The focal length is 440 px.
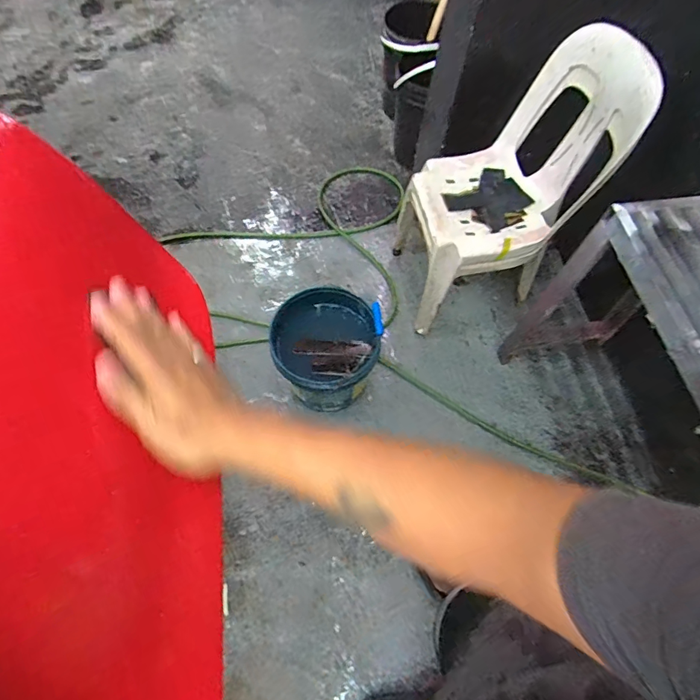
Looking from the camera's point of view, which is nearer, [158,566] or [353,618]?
[158,566]

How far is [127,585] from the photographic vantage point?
1.123 feet

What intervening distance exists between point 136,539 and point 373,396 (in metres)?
1.174

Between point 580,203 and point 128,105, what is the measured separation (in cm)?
222.6

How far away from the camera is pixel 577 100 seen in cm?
124.0

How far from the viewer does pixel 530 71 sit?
1326 mm

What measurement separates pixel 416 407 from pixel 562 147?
90.3 cm

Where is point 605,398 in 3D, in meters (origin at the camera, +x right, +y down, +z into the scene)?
(0.867, 0.164, 1.499)

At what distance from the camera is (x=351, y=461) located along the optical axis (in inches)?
13.19

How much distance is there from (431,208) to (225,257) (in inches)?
34.94

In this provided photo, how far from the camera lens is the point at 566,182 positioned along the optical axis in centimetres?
128.6

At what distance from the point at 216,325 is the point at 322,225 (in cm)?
62.4

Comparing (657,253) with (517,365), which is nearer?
(657,253)

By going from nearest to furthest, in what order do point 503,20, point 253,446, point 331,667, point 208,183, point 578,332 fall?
point 253,446, point 331,667, point 503,20, point 578,332, point 208,183

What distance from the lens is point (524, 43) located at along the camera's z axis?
1315mm

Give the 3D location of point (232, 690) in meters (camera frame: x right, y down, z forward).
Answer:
(-0.305, 0.882, 1.147)

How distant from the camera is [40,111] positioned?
87.79 inches

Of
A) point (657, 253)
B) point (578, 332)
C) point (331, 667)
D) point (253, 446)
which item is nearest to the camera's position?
point (253, 446)

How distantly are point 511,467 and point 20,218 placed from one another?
47.7 centimetres

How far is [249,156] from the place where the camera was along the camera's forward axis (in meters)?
2.089

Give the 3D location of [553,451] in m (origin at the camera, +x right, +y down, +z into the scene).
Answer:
(0.649, 0.324, 1.412)

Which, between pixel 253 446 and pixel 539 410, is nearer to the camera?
pixel 253 446

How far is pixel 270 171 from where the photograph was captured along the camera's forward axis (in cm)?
204.0
